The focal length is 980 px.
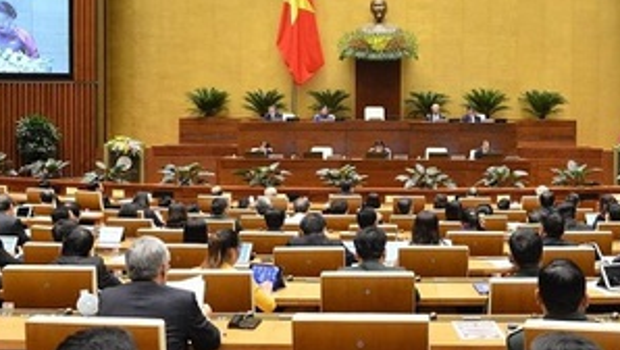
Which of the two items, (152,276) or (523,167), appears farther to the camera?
(523,167)

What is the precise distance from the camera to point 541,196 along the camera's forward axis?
9.60 metres

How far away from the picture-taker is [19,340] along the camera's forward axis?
397 cm

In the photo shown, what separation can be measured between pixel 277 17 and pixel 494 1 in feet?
12.8

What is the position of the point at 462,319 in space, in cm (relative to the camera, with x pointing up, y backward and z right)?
(-60, -411, 64)

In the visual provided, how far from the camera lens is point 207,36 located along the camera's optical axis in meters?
17.7

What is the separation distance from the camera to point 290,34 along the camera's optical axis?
55.8 feet

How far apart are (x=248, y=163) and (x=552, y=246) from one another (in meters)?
8.41

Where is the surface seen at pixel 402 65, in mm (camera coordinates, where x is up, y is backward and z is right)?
(1940, -17228, 1646)

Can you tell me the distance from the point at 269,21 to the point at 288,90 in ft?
4.24

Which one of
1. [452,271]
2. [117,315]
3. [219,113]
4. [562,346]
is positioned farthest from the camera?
[219,113]

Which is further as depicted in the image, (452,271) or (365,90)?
(365,90)

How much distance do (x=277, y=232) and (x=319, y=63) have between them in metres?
10.2

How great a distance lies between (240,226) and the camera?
8493mm

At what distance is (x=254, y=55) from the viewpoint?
17579 millimetres

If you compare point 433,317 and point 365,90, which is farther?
point 365,90

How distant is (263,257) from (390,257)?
0.92m

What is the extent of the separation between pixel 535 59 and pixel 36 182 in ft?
28.7

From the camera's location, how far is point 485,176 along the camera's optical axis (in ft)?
43.8

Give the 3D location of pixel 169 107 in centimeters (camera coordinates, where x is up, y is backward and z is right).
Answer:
(122, -1772, -250)

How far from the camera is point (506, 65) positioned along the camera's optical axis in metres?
17.2

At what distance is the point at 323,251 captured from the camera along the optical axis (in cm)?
588

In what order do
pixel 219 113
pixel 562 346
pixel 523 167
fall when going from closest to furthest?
1. pixel 562 346
2. pixel 523 167
3. pixel 219 113
